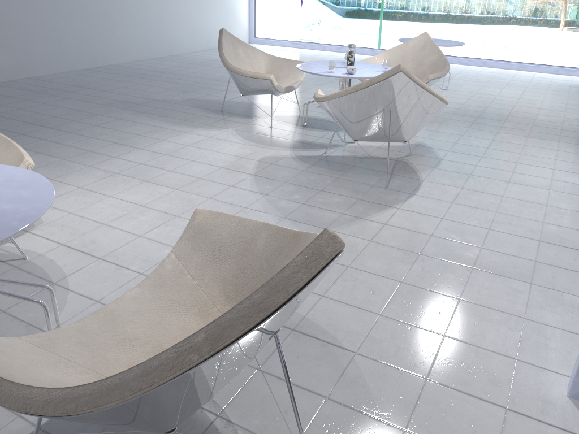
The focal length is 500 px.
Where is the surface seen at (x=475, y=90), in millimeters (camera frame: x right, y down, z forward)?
(2324, -1581, 6274)

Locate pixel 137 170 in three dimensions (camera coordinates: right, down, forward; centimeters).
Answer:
(-101, -31, 332)

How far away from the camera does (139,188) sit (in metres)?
3.05

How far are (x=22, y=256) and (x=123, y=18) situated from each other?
5.84m

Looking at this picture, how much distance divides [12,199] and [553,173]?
11.1 ft

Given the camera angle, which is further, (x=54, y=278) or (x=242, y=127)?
(x=242, y=127)

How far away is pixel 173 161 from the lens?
11.5 feet

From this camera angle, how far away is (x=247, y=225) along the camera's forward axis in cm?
160

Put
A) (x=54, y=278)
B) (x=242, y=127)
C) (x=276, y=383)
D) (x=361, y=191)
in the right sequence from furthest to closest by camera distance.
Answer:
(x=242, y=127) > (x=361, y=191) > (x=54, y=278) > (x=276, y=383)

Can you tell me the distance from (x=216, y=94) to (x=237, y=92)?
276mm

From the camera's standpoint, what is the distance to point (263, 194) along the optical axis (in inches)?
119

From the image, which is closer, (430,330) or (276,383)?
(276,383)

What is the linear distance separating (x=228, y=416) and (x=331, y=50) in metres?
8.67

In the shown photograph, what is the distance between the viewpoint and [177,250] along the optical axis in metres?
1.64

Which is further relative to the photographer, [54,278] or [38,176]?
[54,278]

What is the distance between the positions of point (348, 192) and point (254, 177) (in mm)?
637

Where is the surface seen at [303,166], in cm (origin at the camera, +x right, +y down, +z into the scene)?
(10, -35, 351)

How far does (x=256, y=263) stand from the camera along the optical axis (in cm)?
152

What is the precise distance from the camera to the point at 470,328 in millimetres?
1909

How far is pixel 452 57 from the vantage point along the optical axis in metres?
8.34

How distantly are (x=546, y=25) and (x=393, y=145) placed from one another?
677cm

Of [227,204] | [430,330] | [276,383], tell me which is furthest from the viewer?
[227,204]

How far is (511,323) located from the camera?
195cm
